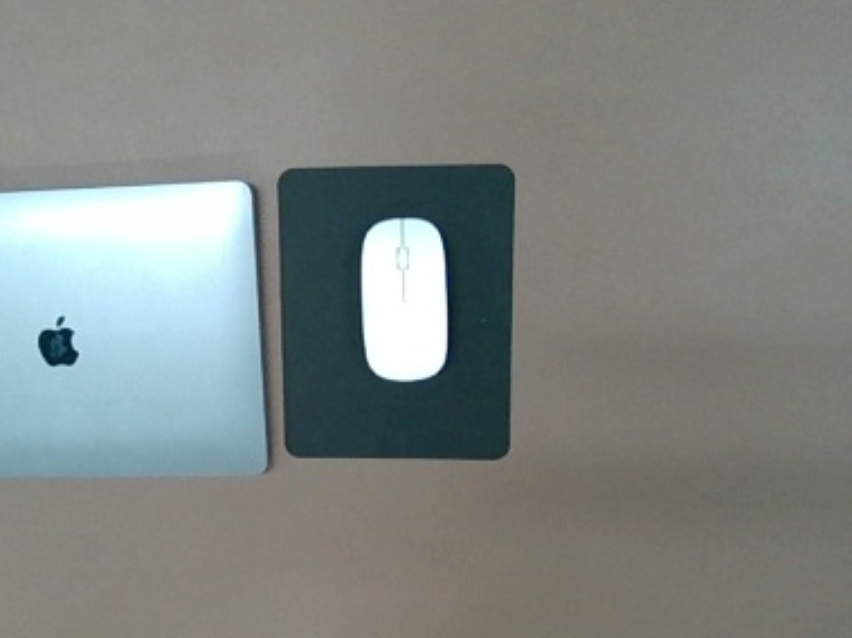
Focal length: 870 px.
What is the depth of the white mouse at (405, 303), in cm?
60.0
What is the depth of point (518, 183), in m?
0.597
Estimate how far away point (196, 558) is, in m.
0.669
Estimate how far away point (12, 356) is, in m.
0.645
